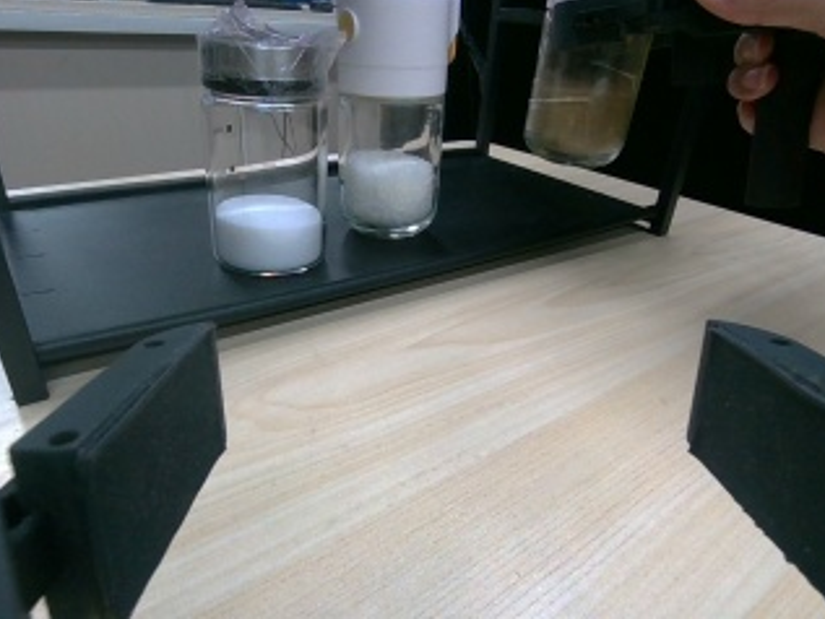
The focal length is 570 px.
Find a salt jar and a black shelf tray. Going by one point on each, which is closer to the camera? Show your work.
Salt jar: at (264, 63), depth ≈ 23.5 cm
Black shelf tray: at (121, 276), depth ≈ 27.1 cm
Comparison: 23.5 < 27.1
Closer: salt jar
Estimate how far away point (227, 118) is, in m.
0.247
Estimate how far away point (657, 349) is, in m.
0.260
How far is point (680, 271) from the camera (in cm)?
34.6
